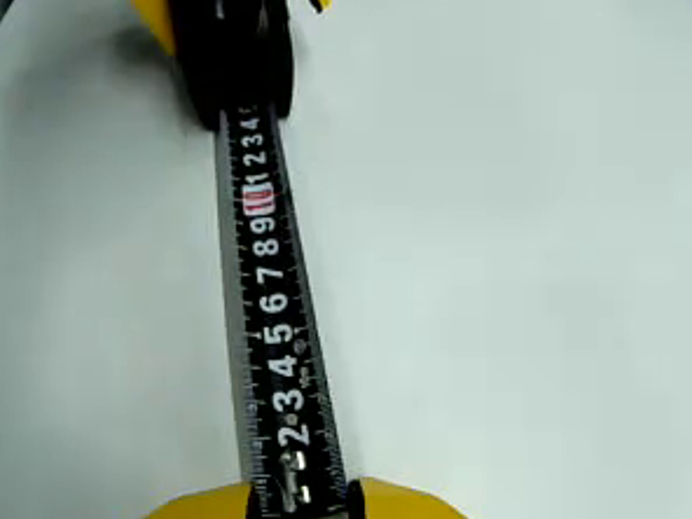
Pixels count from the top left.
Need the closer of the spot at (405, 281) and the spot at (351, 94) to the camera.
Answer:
spot at (405, 281)
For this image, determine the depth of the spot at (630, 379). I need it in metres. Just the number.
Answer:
0.141
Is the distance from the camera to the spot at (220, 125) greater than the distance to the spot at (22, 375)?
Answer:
Yes.
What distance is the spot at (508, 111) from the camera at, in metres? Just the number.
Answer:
0.198
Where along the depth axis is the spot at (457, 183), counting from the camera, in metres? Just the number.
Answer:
0.179
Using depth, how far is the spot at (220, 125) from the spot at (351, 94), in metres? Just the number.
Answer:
0.057
